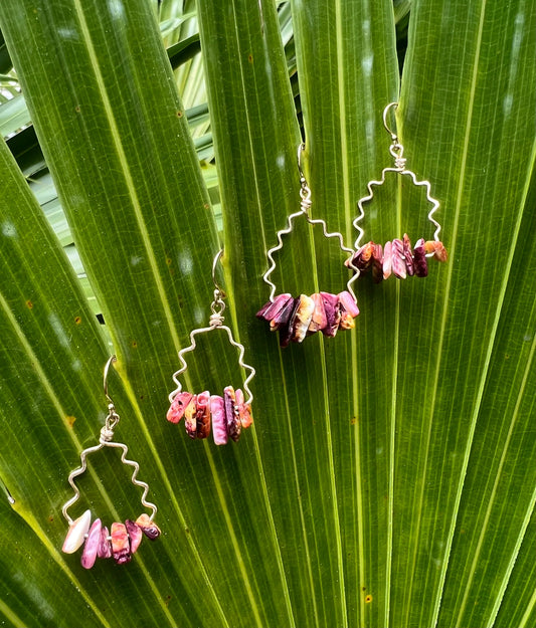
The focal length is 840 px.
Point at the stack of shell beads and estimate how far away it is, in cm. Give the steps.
Position in the image: (309, 315)
Endpoints: (257, 318), (358, 309)
Size in pixels = sqrt((358 - 257)^2 + (318 - 309)^2) = 101 px
True size: about 2.8 cm
Depth = focal length * true size / size in pixels = 840 * 2.8 / 101 = 23.3 cm
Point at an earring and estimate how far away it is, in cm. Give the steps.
Position in the image: (98, 531)
Endpoints: (106, 557), (112, 356)
Size in pixels = sqrt((112 - 106)^2 + (557 - 356)^2) = 201 px
True size: about 5.3 cm
Depth = focal length * true size / size in pixels = 840 * 5.3 / 201 = 22.1 cm
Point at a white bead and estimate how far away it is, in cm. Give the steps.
Position in the image: (76, 533)
Endpoints: (65, 553), (90, 510)
Size in pixels = sqrt((90 - 65)^2 + (553 - 510)^2) = 50 px
True size: about 1.3 cm
Depth = focal length * true size / size in pixels = 840 * 1.3 / 50 = 21.8 cm
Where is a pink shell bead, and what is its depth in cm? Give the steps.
Position in the image: (231, 414)
Endpoints: (227, 386), (235, 441)
Size in pixels = sqrt((235 - 227)^2 + (441 - 386)^2) = 56 px
True size: about 1.5 cm
Depth = focal length * true size / size in pixels = 840 * 1.5 / 56 = 22.5 cm
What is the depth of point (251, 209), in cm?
23.3
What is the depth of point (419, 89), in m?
0.242
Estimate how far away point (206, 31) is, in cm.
21.7
